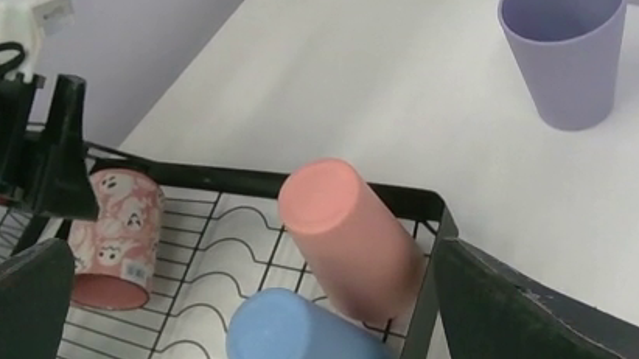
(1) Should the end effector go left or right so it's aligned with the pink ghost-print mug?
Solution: For the pink ghost-print mug, it's left.
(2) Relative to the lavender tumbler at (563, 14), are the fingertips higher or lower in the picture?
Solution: In the picture, the fingertips appear lower than the lavender tumbler at (563, 14).
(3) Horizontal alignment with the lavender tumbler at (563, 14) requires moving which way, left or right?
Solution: Right, that's it.
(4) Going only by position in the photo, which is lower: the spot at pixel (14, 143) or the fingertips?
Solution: The fingertips are lower in the photo.
